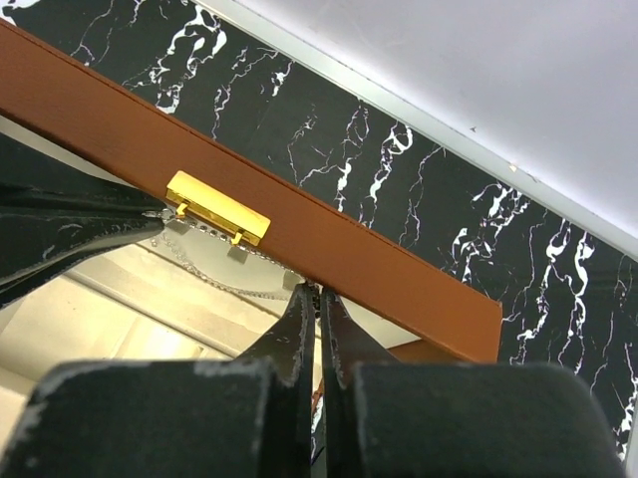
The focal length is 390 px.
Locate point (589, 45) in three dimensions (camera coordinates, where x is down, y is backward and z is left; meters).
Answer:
(-0.145, -0.283, -0.195)

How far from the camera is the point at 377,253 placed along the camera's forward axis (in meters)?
0.142

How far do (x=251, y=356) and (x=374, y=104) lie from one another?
370mm

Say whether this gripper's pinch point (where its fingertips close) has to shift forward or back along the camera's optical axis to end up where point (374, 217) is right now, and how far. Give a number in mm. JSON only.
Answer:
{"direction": "forward", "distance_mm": 232}

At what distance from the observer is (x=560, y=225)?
443 millimetres

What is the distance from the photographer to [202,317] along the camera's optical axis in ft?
0.889

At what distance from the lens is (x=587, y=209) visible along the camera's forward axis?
18.15 inches

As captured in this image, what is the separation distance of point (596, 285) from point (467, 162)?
0.695 ft

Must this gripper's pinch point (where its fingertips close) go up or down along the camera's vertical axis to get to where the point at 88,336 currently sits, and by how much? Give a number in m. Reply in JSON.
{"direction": "down", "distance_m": 0.052}

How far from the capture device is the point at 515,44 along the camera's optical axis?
12.04 inches

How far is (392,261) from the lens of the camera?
0.470 ft

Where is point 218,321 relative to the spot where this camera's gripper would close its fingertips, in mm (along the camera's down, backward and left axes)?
(35, -125, 71)

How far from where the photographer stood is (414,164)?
402mm

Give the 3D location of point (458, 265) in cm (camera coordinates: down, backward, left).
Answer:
(2.3, -40.0, -13.9)

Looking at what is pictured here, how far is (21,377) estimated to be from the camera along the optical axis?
28.2 cm

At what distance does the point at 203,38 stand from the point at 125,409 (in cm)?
39.8

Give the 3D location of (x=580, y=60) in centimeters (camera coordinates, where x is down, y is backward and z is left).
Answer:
(-14.0, -29.6, -19.7)

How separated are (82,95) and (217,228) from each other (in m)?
0.059

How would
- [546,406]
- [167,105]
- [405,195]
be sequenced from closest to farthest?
[546,406] < [167,105] < [405,195]

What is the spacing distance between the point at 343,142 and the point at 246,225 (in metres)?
0.282

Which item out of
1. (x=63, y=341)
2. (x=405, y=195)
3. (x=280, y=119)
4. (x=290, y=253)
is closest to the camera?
(x=290, y=253)

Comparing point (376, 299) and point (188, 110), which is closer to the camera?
point (376, 299)

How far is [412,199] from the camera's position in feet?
1.299

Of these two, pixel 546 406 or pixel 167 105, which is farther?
pixel 167 105

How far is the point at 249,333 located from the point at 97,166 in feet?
0.597

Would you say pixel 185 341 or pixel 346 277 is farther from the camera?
pixel 185 341

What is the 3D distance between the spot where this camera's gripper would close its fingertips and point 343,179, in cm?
24.4
